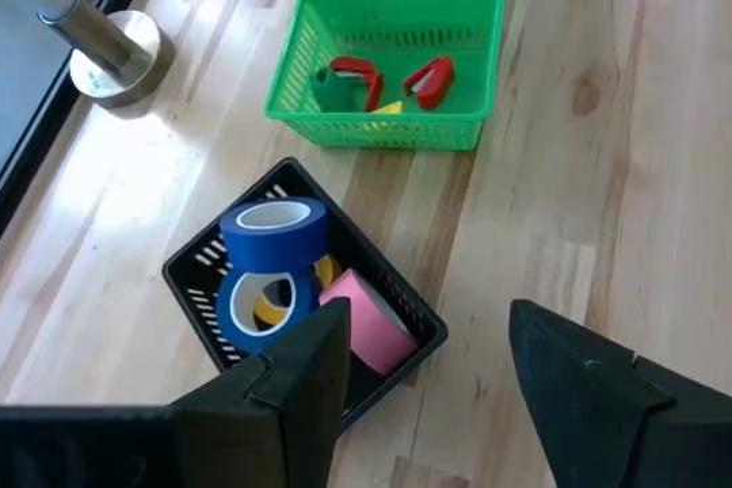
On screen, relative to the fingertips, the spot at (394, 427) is lower.
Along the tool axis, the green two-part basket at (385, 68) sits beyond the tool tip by 29 centimetres.
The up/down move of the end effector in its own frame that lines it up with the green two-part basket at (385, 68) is 7 centimetres up.
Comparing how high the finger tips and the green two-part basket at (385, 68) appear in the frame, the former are lower.
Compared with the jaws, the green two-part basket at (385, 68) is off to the left.
